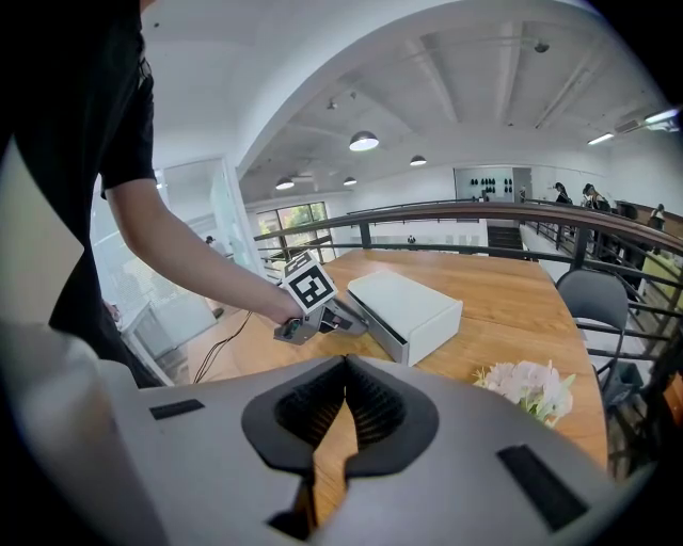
Query: Do you have the box in sight? Write 1 for yes and 0 for no.
Result: 1
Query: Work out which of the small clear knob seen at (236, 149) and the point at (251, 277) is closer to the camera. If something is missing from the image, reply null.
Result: null
